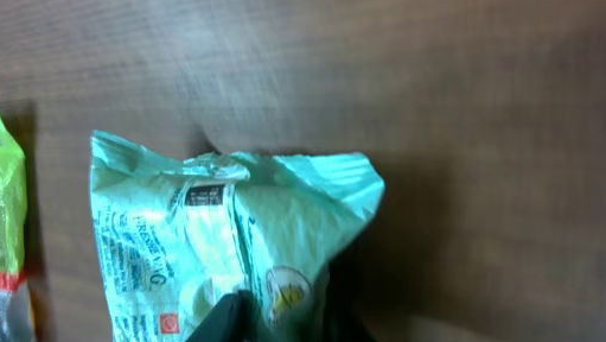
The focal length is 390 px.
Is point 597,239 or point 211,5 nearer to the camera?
point 597,239

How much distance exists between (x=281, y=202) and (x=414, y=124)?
37 mm

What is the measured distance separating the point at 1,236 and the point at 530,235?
202 mm

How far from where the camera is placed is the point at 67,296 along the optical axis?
169 mm

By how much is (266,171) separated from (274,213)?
0.017 m

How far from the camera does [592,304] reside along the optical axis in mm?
84

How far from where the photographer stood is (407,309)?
0.102 meters

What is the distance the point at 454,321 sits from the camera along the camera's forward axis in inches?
3.82

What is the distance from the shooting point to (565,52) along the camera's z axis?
0.259 ft

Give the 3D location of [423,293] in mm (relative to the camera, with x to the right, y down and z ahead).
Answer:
(31, 31, 99)

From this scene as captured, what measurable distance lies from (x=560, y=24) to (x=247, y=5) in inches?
2.93

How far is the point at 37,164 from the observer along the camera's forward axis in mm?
162

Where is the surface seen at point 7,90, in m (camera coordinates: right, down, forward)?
(-0.131, -0.036, 0.163)

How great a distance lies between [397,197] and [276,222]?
33 millimetres

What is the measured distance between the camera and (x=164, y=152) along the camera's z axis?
0.129m

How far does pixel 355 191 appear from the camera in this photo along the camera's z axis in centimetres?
9.2

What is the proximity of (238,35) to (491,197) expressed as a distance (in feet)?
0.257

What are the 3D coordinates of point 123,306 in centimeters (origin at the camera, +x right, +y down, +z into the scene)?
(-4.9, 3.7, 10.1)

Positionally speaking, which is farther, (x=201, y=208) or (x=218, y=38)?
(x=218, y=38)

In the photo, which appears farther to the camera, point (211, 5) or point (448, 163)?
point (211, 5)

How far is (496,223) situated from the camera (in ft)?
0.293
